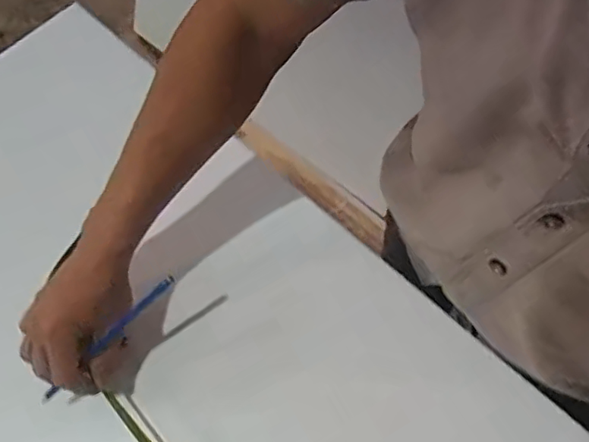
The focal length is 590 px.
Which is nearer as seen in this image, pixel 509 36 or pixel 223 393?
pixel 509 36

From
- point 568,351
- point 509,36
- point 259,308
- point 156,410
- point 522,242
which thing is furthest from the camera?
point 259,308

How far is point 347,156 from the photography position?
2.052 feet

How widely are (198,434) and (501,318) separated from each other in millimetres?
316

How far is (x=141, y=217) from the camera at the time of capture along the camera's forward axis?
51.2 centimetres

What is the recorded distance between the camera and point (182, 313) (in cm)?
59.3

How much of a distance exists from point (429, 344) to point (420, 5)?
1.446 ft

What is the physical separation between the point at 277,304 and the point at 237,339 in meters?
0.057

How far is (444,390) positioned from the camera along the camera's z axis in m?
0.640

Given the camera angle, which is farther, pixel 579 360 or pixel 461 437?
pixel 461 437

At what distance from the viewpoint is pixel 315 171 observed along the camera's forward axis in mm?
627

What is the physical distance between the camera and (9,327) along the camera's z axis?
886 millimetres

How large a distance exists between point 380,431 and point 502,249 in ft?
1.092

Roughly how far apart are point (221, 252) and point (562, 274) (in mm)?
361

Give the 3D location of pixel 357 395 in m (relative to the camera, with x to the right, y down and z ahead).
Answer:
(0.069, 0.192, 0.636)

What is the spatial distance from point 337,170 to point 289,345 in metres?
0.196

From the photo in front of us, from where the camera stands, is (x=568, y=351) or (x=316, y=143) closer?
(x=568, y=351)

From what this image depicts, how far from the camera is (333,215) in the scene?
25.65 inches

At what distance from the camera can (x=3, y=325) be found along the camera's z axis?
2.882ft

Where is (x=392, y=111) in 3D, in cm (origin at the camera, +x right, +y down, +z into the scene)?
(10.0, -11.3, 61.0)

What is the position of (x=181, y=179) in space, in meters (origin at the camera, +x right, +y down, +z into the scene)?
(-0.099, -0.036, 0.512)

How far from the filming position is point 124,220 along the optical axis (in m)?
0.505

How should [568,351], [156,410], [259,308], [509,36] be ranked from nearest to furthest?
[509,36], [568,351], [156,410], [259,308]
